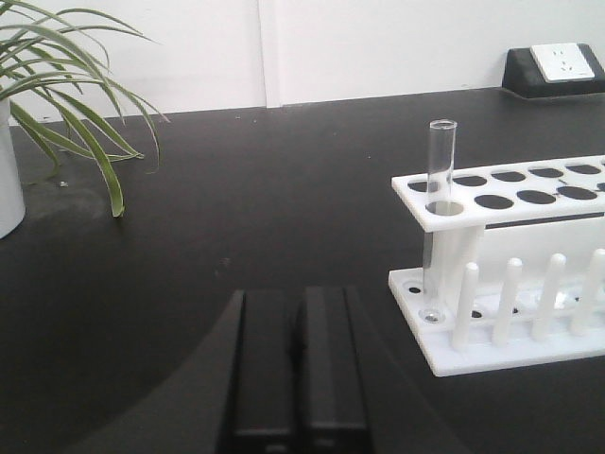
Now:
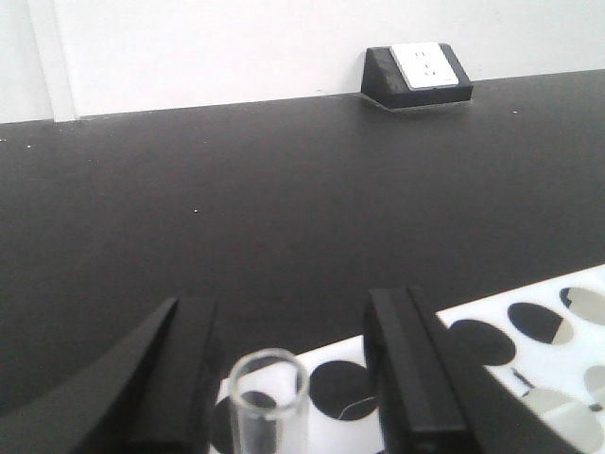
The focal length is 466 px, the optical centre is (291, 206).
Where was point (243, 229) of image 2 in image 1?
[402, 168]
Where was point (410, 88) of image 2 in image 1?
[547, 81]
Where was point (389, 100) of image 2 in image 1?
[527, 91]
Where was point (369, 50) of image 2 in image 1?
[510, 51]
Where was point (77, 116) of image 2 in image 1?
[281, 104]
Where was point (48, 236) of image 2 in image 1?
[280, 166]
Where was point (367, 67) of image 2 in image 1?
[508, 65]
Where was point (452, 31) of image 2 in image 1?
[588, 34]
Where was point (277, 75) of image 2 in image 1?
[429, 73]
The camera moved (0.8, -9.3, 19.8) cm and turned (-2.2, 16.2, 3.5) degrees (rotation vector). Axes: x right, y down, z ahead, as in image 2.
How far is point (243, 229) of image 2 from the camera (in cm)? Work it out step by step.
Match in image 1: (402, 168)
Lens distortion: small
With the camera's turn undone = (402, 168) rotated by (2.2, -16.2, -3.5) degrees = (265, 148)
Shift in y = 148 − 229 = -81 px
Pixels from centre = 148 − 206 = -58 px
Depth = (focal length × move down − pixels from centre × move ahead) / shift = (466 × (-9.3) − (-58) × 19.8) / (-81) = (-4333.8 − (-1148.4)) / (-81) = -3185.4 / (-81) = 39.3 cm
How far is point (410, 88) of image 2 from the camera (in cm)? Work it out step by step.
Match in image 1: (547, 81)
Lens distortion: small
With the camera's turn undone = (547, 81) rotated by (2.2, -16.2, -3.5) degrees = (389, 65)
Shift in y = 65 − 88 = -23 px
Pixels from centre = 65 − 206 = -141 px
Depth = (focal length × move down − pixels from centre × move ahead) / shift = (466 × (-9.3) − (-141) × 19.8) / (-23) = (-4333.8 − (-2791.8)) / (-23) = -1542 / (-23) = 67.0 cm
